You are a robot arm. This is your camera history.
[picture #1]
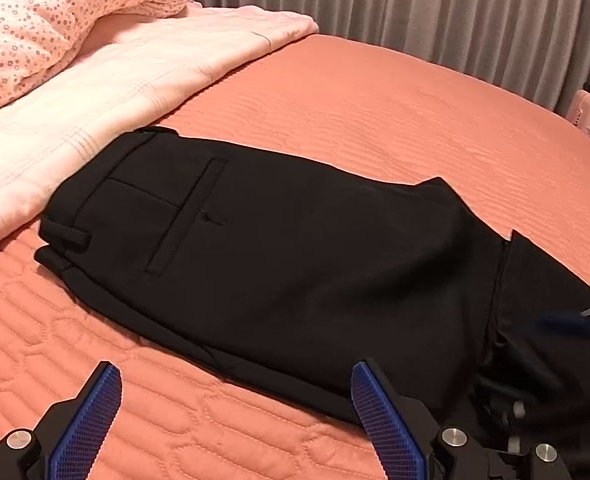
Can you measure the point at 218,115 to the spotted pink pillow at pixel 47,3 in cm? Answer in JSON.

{"answer_cm": 41.8}

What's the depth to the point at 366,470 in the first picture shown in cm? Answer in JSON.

{"answer_cm": 17.8}

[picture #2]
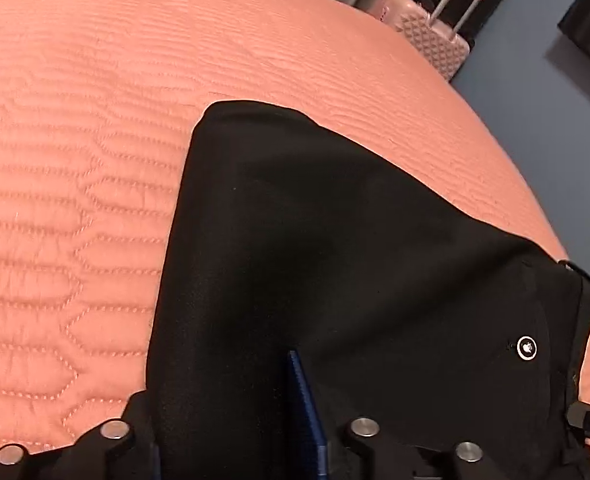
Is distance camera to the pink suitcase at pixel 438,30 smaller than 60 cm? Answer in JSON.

{"answer": false}

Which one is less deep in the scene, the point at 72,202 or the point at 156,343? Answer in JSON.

{"answer": "point at 156,343"}

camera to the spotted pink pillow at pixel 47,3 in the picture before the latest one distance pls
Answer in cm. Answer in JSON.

{"answer_cm": 42.3}

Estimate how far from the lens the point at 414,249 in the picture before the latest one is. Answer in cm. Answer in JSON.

{"answer_cm": 28.2}

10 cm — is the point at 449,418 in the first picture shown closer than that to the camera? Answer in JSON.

{"answer": false}

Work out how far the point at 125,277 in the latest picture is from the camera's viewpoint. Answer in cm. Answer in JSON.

{"answer_cm": 15.0}

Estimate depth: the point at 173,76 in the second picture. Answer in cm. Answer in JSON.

{"answer_cm": 26.9}

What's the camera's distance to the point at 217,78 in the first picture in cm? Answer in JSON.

{"answer_cm": 59.4}

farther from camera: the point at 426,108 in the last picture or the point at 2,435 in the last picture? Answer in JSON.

{"answer": "point at 426,108 in the last picture"}

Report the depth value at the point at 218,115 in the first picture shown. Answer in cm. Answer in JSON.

{"answer_cm": 48.9}

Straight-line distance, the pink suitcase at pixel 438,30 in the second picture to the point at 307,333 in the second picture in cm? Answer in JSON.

{"answer_cm": 153.3}

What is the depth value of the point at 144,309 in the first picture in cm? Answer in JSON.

{"answer_cm": 22.6}

